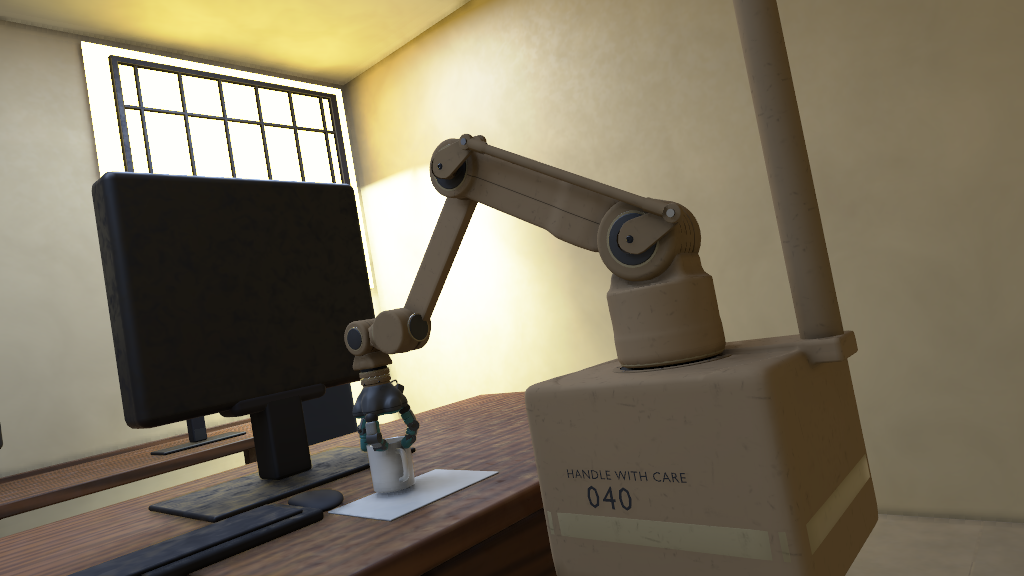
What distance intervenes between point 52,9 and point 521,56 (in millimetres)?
2422

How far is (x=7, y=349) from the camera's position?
300.0cm

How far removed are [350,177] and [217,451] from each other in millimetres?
2478

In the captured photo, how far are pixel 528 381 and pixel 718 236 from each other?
1440 millimetres

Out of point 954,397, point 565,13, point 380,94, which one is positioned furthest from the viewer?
point 380,94

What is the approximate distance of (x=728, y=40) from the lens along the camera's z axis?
2.827m

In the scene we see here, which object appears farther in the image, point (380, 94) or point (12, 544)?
point (380, 94)

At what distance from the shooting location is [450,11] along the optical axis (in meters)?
3.917

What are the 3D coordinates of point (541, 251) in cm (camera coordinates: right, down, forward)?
(17.0, -21.0, 361.8)

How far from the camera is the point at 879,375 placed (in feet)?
8.324

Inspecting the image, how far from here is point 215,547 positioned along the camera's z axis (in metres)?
1.036

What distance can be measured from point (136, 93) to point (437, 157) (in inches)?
132.86

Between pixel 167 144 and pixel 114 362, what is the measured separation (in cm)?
128.6

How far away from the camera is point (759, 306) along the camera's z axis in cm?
282.9

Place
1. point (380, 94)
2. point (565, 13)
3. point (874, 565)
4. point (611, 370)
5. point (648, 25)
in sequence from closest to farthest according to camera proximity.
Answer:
point (611, 370)
point (874, 565)
point (648, 25)
point (565, 13)
point (380, 94)

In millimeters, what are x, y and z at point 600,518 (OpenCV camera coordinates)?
(118, 307, 838)

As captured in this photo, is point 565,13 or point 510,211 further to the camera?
point 565,13

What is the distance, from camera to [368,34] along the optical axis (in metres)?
4.023

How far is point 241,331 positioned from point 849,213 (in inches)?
91.18

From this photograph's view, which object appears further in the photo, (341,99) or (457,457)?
(341,99)

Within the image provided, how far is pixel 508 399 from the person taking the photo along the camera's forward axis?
2.470 meters

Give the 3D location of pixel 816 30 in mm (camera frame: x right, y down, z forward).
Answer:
(1254, -1060, 2589)

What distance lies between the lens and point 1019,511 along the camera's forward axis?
2.277 meters
